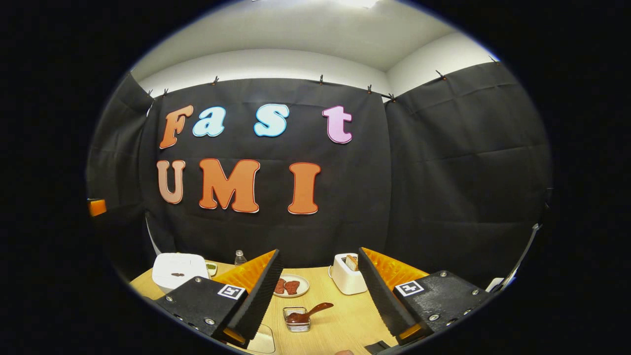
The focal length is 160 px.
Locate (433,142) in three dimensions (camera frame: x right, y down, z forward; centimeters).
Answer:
(66.0, -24.8, 68.9)

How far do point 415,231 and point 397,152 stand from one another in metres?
0.594

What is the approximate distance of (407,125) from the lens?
86.5cm

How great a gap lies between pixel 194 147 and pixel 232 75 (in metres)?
0.681

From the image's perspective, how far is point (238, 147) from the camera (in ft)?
2.524

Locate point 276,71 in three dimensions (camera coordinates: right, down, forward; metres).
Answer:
(-0.331, -1.016, 0.957)

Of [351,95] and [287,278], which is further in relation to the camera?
[351,95]

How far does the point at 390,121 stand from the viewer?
101.3 centimetres

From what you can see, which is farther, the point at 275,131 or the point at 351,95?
the point at 351,95

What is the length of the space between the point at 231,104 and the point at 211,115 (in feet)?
0.505

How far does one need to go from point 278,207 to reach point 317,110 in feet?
2.265

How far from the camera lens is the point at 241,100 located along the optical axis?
773 mm

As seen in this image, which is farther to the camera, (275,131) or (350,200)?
(350,200)

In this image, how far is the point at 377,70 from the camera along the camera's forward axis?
5.345 feet

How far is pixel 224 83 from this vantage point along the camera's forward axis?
74.1 centimetres

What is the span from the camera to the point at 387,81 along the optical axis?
165.1cm

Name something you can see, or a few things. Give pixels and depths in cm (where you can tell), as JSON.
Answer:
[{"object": "white rice cooker", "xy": [178, 270]}, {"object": "wooden spoon", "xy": [305, 317]}, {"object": "plate", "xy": [303, 287], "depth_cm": 56.7}, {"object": "light wooden table", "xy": [345, 323]}, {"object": "small bottle", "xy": [240, 258], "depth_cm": 53.6}, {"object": "white toaster", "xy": [346, 279], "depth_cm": 50.2}]

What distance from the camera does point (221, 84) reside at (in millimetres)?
735
